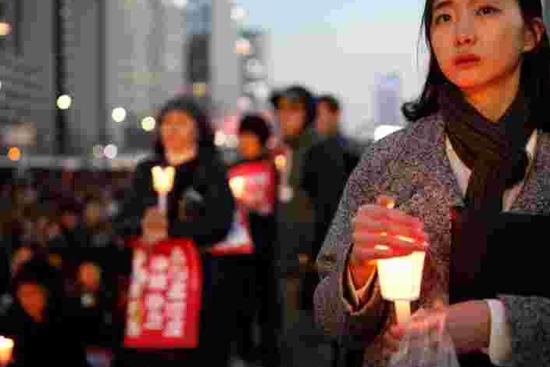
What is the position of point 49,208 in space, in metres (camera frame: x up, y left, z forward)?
(-0.38, 3.45, 13.38)

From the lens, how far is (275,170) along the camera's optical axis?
742 cm

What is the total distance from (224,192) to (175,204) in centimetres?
31

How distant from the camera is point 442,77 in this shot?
2.08m

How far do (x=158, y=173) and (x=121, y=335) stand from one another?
3.40 meters

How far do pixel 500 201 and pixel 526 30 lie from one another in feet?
1.54

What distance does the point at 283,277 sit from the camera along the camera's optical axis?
20.0ft

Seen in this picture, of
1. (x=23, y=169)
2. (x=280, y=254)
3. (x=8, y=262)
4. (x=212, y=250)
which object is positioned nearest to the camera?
(x=212, y=250)

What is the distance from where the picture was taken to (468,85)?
6.43 ft

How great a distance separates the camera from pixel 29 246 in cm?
967

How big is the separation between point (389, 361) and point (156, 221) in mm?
3027

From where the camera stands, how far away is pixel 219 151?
18.2 ft

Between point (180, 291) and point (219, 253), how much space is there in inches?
13.7

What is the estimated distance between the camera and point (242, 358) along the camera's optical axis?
857 cm

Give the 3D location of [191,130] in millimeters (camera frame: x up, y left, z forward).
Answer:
(319, 499, 5212)

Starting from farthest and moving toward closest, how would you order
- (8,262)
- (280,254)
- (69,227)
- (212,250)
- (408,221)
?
(69,227), (8,262), (280,254), (212,250), (408,221)

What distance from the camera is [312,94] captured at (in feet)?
21.2

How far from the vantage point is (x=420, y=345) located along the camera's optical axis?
1.64m

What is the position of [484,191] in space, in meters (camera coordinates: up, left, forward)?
(-0.02, -0.45, 1.82)

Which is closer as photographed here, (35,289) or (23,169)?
(35,289)

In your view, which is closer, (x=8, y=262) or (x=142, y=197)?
(x=142, y=197)

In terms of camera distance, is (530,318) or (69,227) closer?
(530,318)

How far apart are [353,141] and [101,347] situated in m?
9.11
